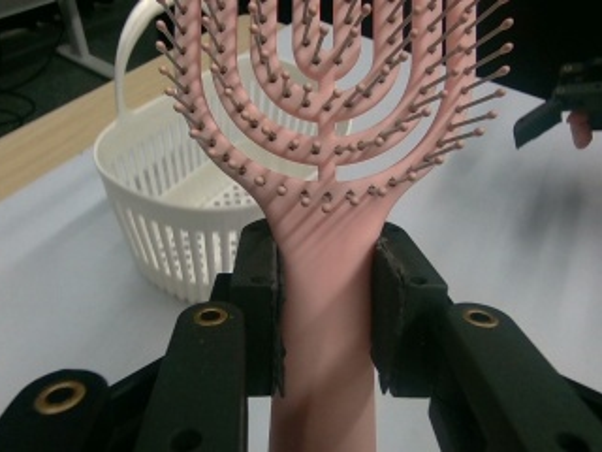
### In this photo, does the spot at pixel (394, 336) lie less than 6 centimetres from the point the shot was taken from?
Nope

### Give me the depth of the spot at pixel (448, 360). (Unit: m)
Approx. 0.070 metres

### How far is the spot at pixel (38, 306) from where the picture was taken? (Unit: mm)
Approx. 254 millimetres

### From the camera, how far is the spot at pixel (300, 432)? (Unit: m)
Approx. 0.094 metres

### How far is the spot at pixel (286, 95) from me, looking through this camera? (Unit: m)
Approx. 0.078 metres

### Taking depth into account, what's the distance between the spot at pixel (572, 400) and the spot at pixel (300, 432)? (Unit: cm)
Approx. 5.9 centimetres

